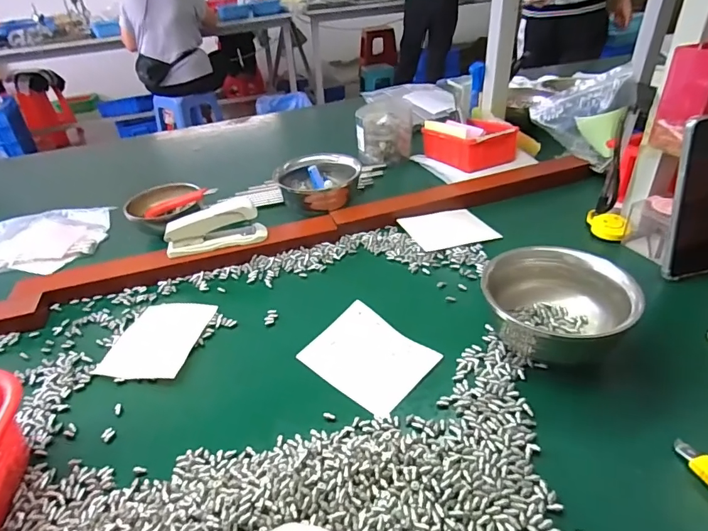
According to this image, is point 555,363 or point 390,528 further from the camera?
point 555,363

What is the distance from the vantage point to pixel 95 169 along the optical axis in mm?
1321

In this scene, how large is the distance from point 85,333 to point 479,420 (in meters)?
0.42

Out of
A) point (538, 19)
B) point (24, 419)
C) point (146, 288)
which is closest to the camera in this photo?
point (24, 419)

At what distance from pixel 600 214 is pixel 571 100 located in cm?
21.2

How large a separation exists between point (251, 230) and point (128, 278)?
0.17 meters

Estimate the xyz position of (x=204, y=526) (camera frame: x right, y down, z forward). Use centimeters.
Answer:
(-10.0, 17.4, 29.9)

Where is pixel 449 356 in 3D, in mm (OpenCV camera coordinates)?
(89, 85, 432)

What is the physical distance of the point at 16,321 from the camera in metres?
0.51

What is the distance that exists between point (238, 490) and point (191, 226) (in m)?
0.35

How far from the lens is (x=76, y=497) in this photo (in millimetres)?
338

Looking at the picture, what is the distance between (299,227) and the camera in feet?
2.02

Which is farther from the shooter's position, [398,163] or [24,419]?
[398,163]

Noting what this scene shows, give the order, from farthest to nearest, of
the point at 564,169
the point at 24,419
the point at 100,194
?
the point at 100,194 > the point at 564,169 > the point at 24,419

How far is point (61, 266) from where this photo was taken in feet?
2.06

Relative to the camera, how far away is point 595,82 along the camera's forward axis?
0.68 meters

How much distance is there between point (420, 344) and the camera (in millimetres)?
447

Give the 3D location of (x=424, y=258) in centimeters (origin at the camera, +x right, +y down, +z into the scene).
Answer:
(8.7, -0.9, 56.7)

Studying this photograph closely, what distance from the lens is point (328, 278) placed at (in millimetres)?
556

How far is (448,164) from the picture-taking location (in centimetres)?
77.0

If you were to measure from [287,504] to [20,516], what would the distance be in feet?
0.65

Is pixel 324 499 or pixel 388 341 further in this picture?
pixel 388 341

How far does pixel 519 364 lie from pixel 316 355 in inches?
7.41
